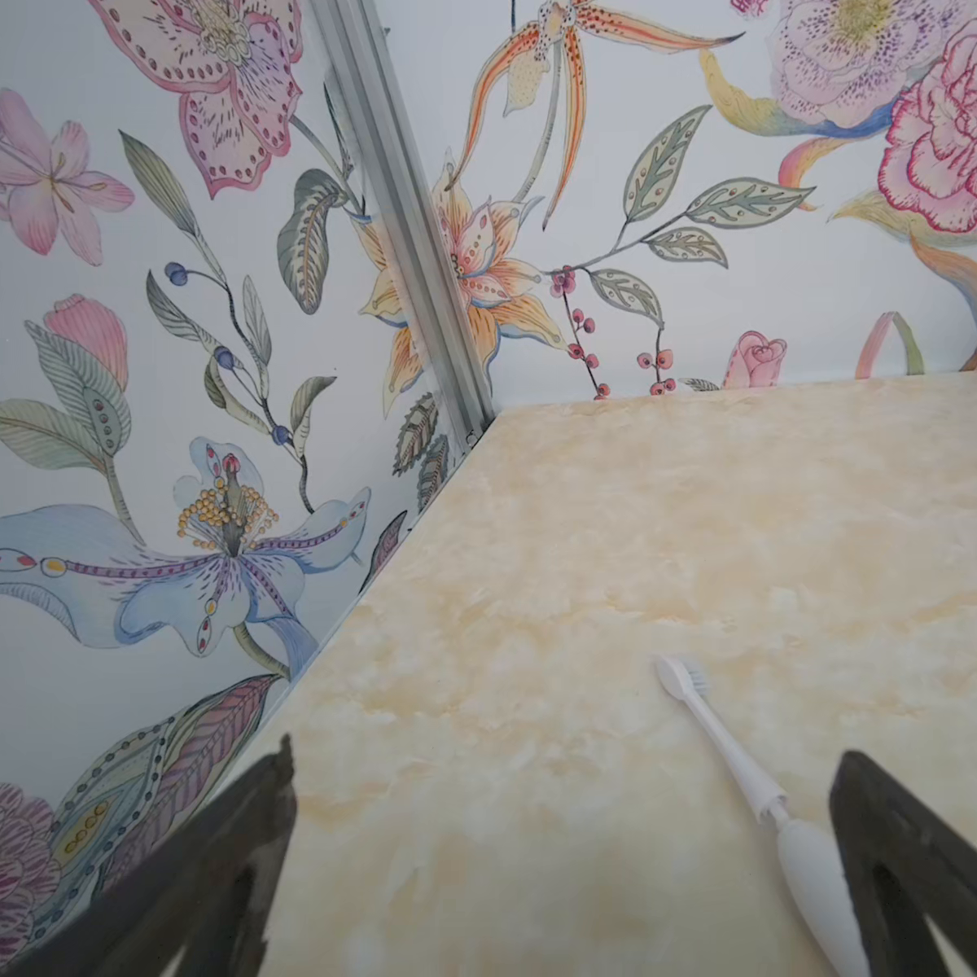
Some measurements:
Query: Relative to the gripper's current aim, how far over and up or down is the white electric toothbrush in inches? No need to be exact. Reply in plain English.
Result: The offset is 3 inches to the right and 3 inches down.
